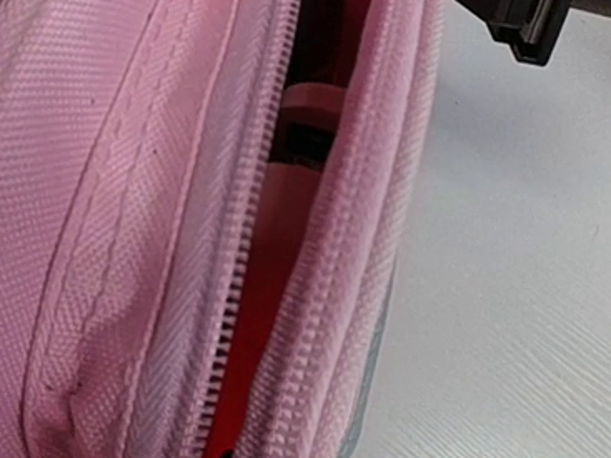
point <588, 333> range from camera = 39.7 cm
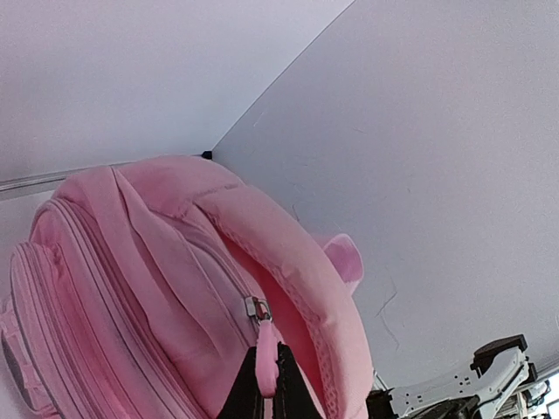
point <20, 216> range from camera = 38.5 cm
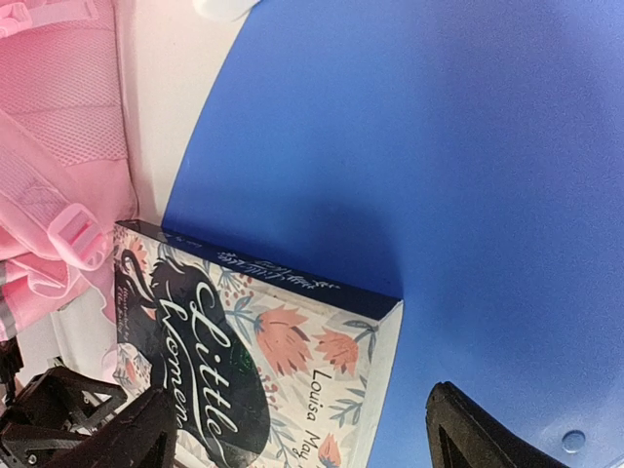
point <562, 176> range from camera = 8.1 cm
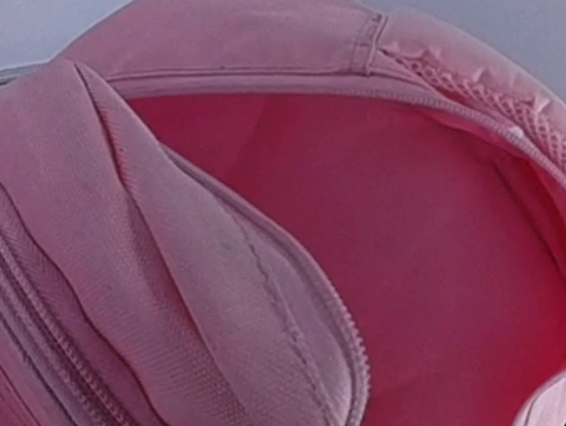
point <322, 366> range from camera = 9.0 cm
